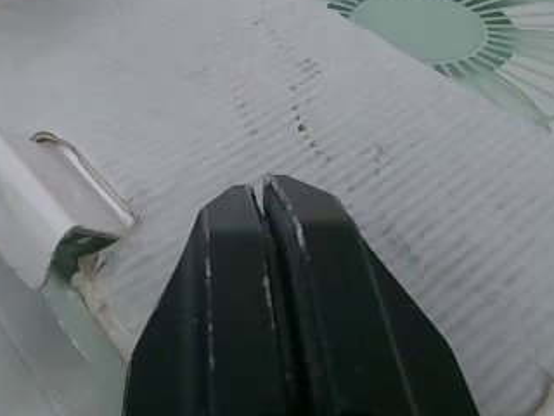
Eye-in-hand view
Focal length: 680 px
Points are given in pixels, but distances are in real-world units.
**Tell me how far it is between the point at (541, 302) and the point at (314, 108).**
Around 0.053 meters.

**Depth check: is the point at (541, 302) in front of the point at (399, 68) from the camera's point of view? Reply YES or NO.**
YES.

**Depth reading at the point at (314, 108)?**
Around 0.133 meters.

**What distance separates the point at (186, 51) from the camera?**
Around 0.145 meters.

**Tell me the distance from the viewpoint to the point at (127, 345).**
Around 0.100 meters.

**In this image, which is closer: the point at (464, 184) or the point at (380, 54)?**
The point at (464, 184).

